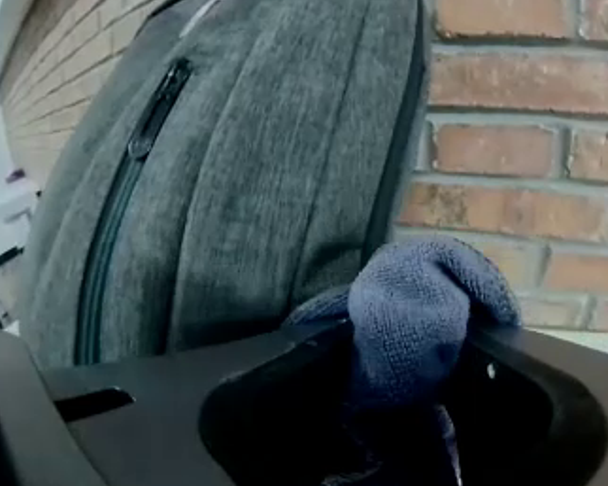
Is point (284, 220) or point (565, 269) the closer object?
point (284, 220)

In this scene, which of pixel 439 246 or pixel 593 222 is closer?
pixel 439 246

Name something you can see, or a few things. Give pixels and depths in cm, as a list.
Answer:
- bunched dark blue cloth (410,312): 7.6 cm

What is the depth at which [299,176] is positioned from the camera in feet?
0.317

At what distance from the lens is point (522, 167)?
0.595ft

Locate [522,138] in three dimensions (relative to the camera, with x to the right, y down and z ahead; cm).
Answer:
(17.0, -7.8, 17.0)

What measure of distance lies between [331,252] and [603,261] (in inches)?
10.58

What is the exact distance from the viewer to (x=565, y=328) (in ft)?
0.747

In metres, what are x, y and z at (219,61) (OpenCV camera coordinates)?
(-0.037, -0.068, 0.102)

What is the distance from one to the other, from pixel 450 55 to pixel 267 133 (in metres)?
0.182

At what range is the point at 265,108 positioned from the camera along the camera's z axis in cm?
9.4

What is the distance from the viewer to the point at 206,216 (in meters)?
0.093

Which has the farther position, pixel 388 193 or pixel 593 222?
pixel 593 222

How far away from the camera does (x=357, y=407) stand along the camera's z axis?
3.72 inches

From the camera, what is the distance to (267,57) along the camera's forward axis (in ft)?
0.309

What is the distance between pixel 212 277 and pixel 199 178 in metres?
0.031

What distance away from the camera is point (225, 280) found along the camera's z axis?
0.310ft

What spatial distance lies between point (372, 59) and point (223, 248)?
9.1 centimetres
